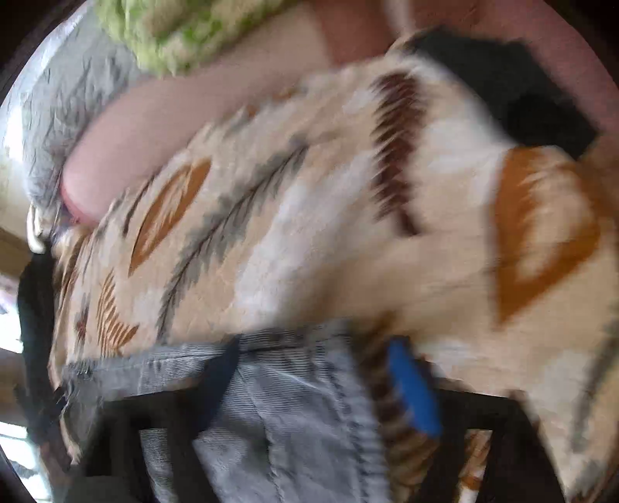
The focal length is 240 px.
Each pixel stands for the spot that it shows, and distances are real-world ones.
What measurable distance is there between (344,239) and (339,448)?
5.07 inches

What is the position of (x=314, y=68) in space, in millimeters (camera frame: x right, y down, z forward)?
(3, -293, 250)

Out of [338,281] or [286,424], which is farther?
[338,281]

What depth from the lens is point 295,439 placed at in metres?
0.11

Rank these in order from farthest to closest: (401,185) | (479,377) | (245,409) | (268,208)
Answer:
(268,208), (401,185), (245,409), (479,377)

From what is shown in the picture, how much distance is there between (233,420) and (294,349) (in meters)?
0.06

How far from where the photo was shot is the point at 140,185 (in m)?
0.34

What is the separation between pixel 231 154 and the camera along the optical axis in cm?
24.2

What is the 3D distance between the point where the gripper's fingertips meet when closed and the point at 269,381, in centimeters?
3.9

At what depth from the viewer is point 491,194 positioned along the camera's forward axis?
0.13 metres

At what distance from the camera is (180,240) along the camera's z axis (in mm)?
226

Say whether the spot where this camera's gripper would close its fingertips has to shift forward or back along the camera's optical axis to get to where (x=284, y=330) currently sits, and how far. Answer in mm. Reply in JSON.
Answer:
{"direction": "forward", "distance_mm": 23}

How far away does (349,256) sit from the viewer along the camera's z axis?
0.15 metres

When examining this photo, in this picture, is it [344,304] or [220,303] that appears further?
[220,303]

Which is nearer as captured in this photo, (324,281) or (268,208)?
(324,281)

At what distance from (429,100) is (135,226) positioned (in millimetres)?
415

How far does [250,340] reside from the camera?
0.15 metres

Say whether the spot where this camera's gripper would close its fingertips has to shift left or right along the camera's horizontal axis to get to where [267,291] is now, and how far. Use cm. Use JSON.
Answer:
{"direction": "left", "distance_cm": 3.2}

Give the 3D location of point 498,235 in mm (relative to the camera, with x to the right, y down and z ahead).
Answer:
(122, -24, 120)

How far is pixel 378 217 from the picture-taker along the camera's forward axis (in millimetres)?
155

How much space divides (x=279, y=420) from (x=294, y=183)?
172mm

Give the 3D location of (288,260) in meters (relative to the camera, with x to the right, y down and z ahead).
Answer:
(-0.017, -0.008, 0.165)

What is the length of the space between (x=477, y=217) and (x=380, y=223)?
0.230ft

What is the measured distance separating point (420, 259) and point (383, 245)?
0.087 feet

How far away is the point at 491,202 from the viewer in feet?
0.42

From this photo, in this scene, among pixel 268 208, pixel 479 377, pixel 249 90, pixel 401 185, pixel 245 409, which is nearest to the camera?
pixel 479 377

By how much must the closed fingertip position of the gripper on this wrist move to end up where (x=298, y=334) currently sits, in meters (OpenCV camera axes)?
(-0.010, 0.003, 0.018)
